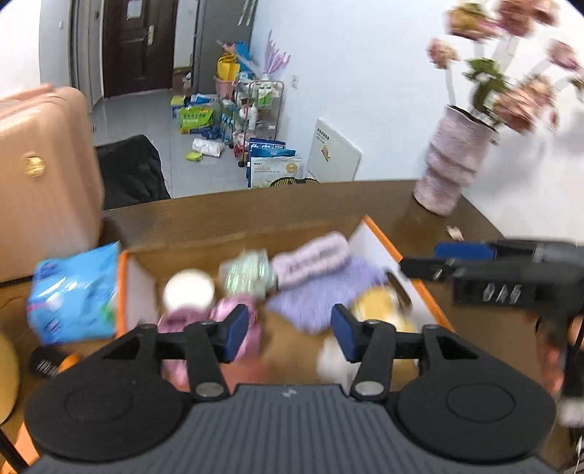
Question: From the camera's spot, on which side of the blue plastic pack located at (73, 295) should I tell someone to look for the green-white packet located at (248, 274), left or right?
Answer: right

Question: If the blue plastic pack located at (73, 295) tows the green-white packet located at (248, 274) behind it, which way is the pair heading in the image, left or right?
Answer: left

Question: A person stands in front of the camera, facing it. Which of their hands, left or right, is farther from the yellow soft toy located at (380, 310)?
Answer: right

